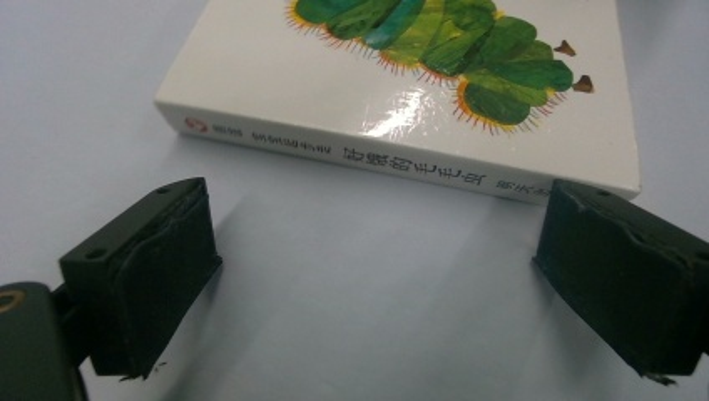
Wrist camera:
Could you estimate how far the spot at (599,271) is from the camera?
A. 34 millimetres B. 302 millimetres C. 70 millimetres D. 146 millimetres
C

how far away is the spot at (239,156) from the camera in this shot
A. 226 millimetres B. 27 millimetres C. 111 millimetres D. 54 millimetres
C

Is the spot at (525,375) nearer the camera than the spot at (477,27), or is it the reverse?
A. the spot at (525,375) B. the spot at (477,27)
A

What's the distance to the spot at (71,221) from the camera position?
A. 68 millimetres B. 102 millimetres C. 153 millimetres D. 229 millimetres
B

